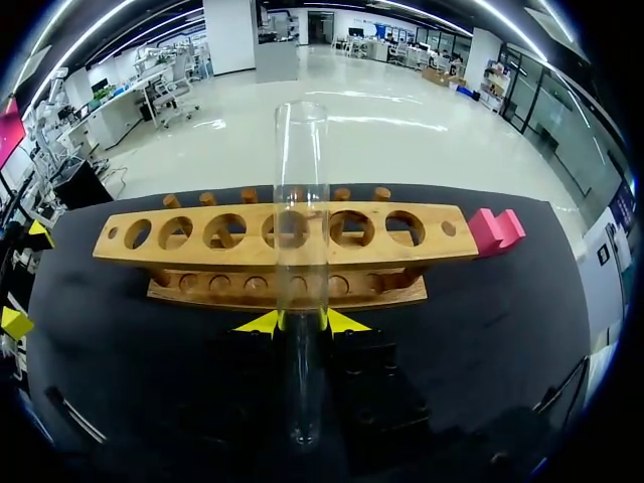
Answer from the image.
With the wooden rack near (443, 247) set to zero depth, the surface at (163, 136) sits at 1801 mm.
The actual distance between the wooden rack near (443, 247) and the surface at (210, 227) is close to 119 mm.
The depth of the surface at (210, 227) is 100 mm.
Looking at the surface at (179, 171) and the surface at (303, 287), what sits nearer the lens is the surface at (303, 287).
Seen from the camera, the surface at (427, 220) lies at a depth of 101 mm.
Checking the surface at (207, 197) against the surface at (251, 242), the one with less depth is the surface at (251, 242).
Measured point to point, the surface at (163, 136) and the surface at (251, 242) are 2737 mm apart.
